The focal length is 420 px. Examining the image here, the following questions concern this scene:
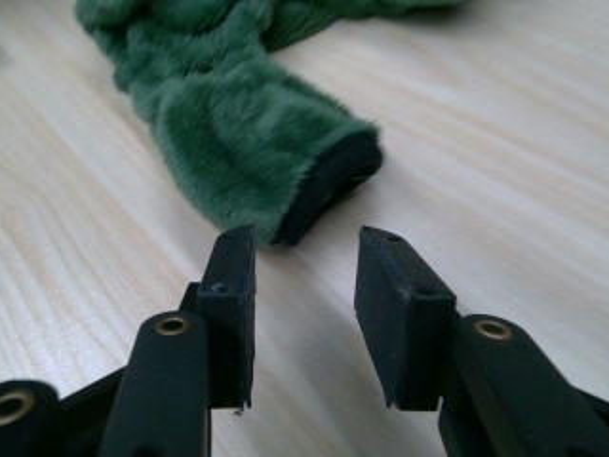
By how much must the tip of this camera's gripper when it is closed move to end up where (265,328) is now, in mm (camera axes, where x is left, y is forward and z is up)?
(10, 15, -25)

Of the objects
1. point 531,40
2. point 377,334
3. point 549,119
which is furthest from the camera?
point 531,40

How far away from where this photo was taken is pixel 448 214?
0.475 ft

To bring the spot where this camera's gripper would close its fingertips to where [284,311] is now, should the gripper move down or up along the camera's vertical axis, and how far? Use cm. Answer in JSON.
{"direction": "down", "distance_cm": 2.0}

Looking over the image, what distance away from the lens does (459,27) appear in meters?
0.193

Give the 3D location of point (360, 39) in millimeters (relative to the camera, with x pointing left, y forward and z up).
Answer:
(-25, 194, 88)

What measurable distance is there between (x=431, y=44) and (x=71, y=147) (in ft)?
0.541

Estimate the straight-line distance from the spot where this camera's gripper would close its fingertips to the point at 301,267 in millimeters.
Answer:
26

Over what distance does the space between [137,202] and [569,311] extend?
0.484 feet

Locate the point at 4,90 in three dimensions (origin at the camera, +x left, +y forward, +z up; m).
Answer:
(0.153, 0.196, 0.070)

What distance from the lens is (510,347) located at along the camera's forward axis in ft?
0.214

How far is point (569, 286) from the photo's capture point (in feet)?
0.428

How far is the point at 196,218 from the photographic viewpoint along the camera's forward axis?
0.150 meters

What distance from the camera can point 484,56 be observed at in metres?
0.182

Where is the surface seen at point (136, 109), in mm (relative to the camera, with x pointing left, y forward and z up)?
(74, 175, 52)

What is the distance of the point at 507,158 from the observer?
15.5 centimetres

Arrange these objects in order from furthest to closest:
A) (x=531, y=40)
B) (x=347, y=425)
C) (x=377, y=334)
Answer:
(x=531, y=40) → (x=347, y=425) → (x=377, y=334)

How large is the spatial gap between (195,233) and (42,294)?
0.189 feet

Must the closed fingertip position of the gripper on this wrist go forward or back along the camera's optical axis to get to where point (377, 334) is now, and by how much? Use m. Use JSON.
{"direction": "back", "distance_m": 0.028}

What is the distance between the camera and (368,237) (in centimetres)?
9.2

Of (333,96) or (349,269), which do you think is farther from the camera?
(333,96)

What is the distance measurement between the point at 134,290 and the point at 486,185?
127 mm

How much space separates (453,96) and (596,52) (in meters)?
0.062

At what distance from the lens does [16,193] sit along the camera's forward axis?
16.1cm

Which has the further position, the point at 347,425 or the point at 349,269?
the point at 349,269

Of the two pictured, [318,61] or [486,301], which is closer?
[486,301]

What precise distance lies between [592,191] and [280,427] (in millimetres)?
127
